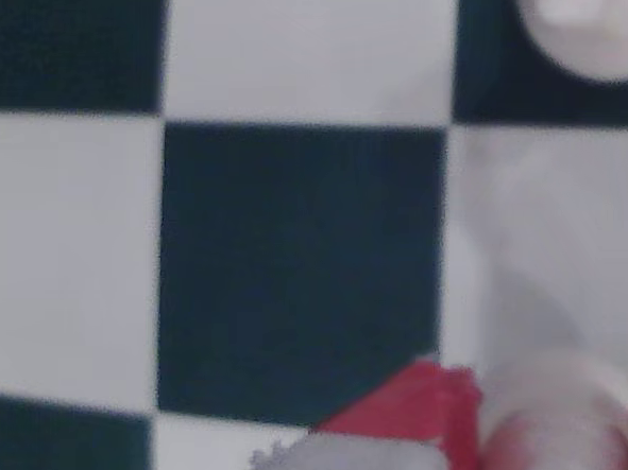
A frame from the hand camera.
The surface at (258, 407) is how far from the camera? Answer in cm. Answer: 16.1 centimetres
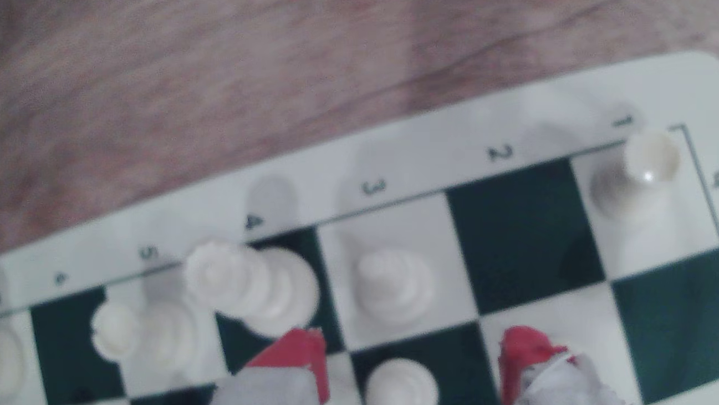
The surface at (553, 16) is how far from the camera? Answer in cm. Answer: 20.2 centimetres
